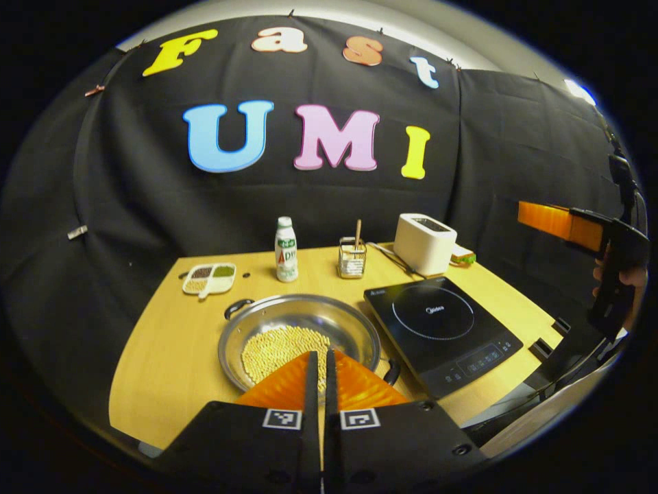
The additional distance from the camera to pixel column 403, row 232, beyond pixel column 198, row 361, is 17 inches.
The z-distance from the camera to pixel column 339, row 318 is 18 inches.
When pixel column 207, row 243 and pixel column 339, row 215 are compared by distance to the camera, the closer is pixel column 207, row 243.
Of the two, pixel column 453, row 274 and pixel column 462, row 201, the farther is pixel column 462, row 201.
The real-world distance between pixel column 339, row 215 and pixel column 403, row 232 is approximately 12 inches.
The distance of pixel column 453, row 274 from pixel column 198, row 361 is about 30 inches.
